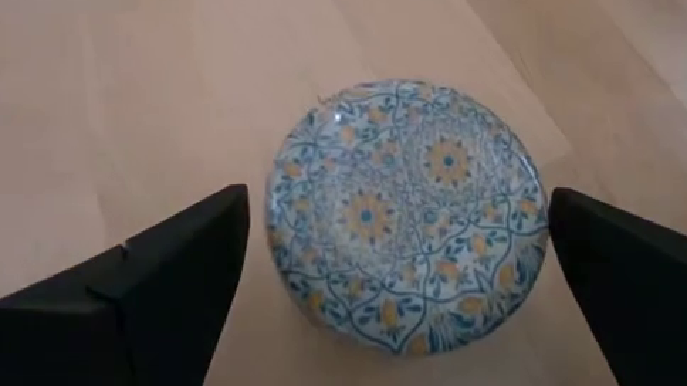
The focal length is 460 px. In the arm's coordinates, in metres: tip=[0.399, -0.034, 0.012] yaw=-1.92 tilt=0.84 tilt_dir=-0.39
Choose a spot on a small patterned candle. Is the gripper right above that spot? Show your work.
Small patterned candle: pixel (403, 214)
Spot straight below the gripper: (405, 207)
Error right in the picture: about -0.002 m
Error up in the picture: about -0.004 m
Picture right, in the arm's axes = (cos(yaw), sin(yaw)) = (cos(-1.92), sin(-1.92)) = (-0.342, -0.940)
Picture up, in the arm's axes = (-sin(yaw), cos(yaw)) = (0.940, -0.342)
Move = error right * picture right + error up * picture up = -0.002 * (-0.342, -0.940) + (-0.004) * (0.940, -0.342) = (-0.003, 0.003) m
Target = tip + move = (0.399, -0.034) + (-0.003, 0.003) = (0.396, -0.031) m
Distance to move = sqrt((-0.003)^2 + 0.003^2) = 0.004 m
Lined up (within 0.02 m)? 0.004 < 0.02, so yes
